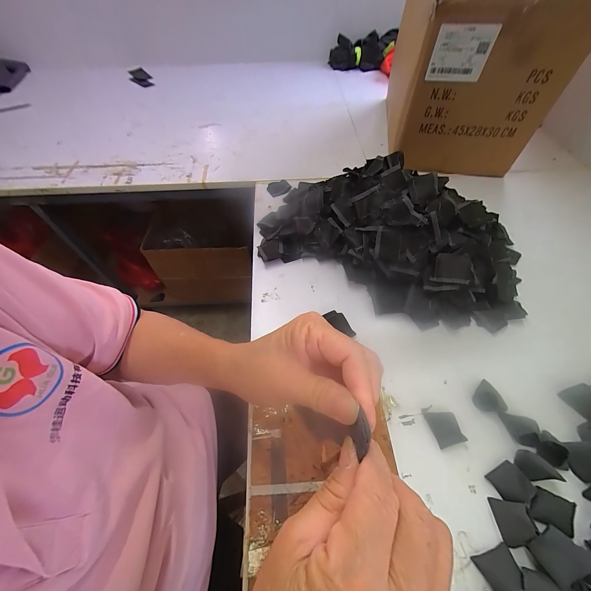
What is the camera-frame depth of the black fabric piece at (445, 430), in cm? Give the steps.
Opposite edges: (423, 410), (443, 449)
True size across the line of sight ≈ 5.7 cm
Size in the image = sqrt((443 - 423)^2 + (449 - 410)^2) = 44 px
Focal length ≈ 260 px
Distance = focal length * true size / size in the image = 260 * 5.7 / 44 = 33.7 cm
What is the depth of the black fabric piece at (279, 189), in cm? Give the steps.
Opposite edges: (267, 191), (290, 185)
True size across the line of sight ≈ 5.9 cm
Size in the image = sqrt((290 - 267)^2 + (191 - 185)^2) = 24 px
Distance = focal length * true size / size in the image = 260 * 5.9 / 24 = 63.9 cm
